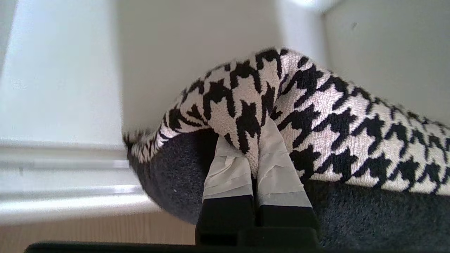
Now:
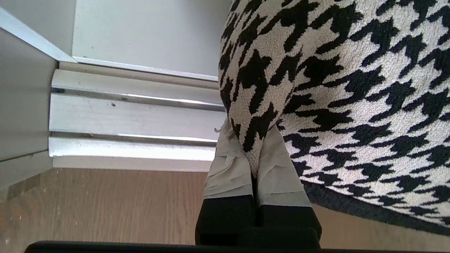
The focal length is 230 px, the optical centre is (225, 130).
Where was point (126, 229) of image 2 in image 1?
out of view
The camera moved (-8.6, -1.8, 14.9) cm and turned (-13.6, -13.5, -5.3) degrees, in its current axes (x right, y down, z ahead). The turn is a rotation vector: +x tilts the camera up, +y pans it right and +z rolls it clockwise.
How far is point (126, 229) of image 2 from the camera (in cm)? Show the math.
In image 1: out of view, so can't triangulate
Estimated depth: about 33.4 cm
